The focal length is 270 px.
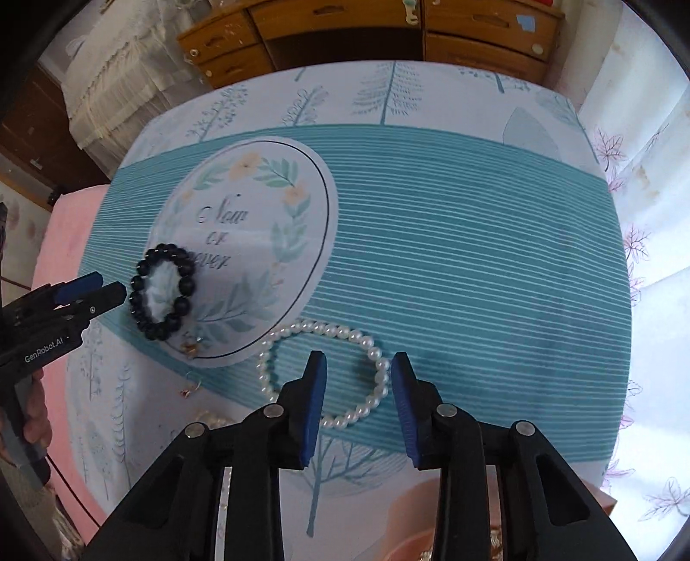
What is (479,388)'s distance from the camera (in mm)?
130

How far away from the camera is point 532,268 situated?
0.138 metres

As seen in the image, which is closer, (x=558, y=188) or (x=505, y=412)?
(x=505, y=412)

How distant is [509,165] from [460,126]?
0.052 m

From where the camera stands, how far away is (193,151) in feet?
0.721

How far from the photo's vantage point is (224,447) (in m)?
0.065

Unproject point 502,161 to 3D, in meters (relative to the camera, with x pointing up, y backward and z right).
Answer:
(0.101, -0.157, 0.110)

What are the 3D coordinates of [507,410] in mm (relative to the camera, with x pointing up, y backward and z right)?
(-65, -123, 87)

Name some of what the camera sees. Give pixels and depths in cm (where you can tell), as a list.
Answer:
- white pearl bracelet (381,377)
- peach-coloured box (414,517): 11.5 cm
- small gold earring (191,344): 16.5 cm

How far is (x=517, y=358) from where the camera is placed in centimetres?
12.9

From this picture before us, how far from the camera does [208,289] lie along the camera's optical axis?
0.172 m

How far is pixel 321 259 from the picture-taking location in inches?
6.37

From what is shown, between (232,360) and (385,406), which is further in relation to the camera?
(232,360)

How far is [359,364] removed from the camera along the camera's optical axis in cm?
14.4

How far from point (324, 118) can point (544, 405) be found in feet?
0.896

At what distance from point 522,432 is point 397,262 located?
0.373 ft

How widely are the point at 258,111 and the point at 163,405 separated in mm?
293

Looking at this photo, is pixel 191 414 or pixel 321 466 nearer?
pixel 321 466
